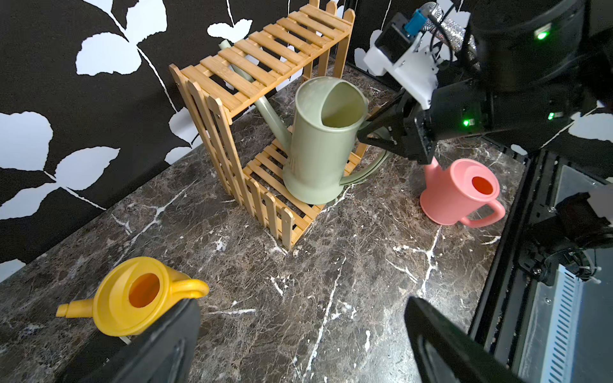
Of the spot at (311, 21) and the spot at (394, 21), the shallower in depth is the spot at (394, 21).
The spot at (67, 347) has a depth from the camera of 35.6 cm.
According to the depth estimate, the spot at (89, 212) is 46.1 cm from the camera.
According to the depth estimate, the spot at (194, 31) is 42.6 cm from the camera.
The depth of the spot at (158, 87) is 43.1 cm.
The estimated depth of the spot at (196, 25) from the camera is 42.3 cm.
